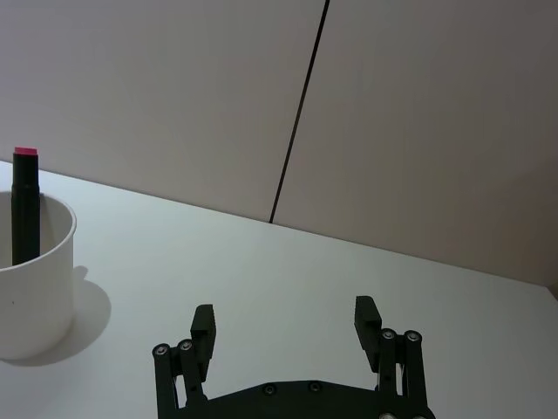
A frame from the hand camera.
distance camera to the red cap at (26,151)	24.6 centimetres
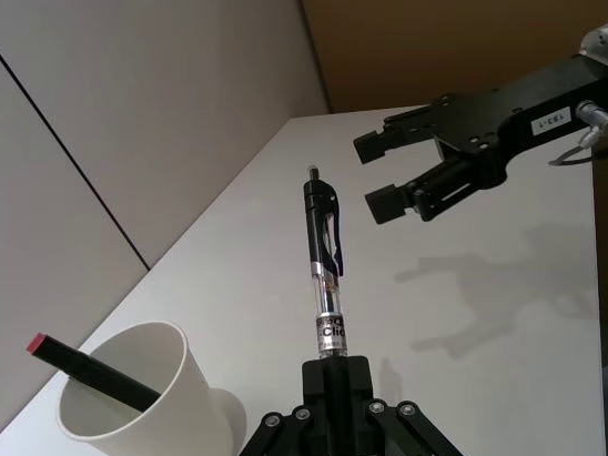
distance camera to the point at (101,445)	25.0 centimetres
